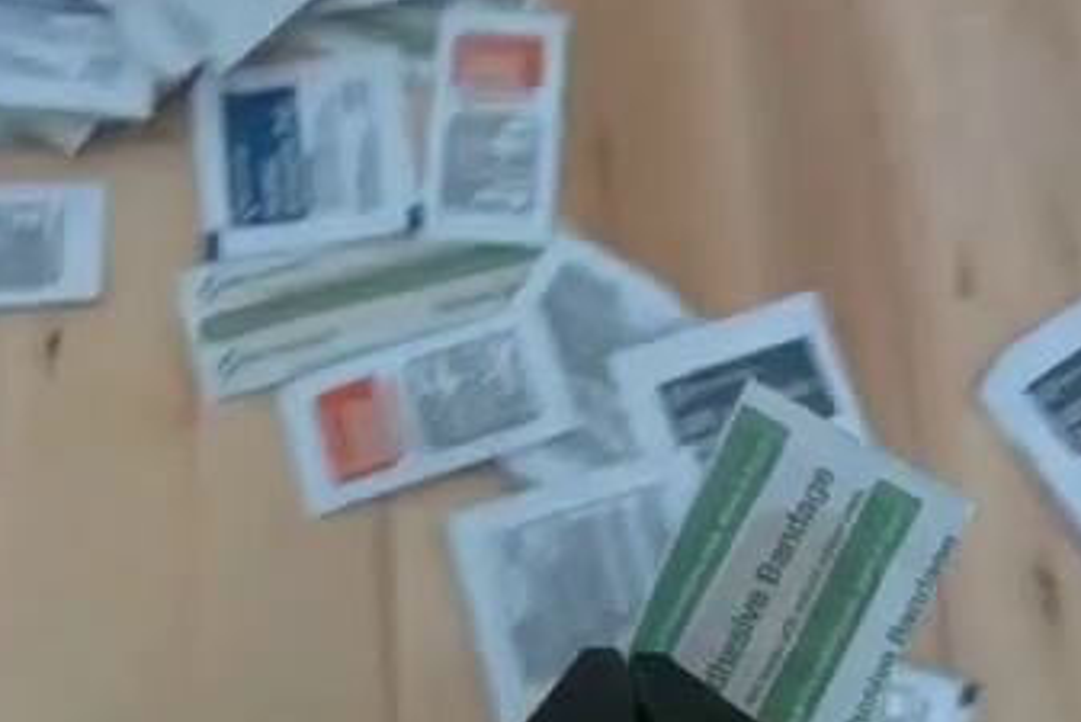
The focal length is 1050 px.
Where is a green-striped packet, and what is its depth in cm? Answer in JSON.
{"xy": [806, 559], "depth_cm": 12.3}
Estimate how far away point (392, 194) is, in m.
0.247
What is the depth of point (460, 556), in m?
0.228
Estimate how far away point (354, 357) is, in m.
0.238
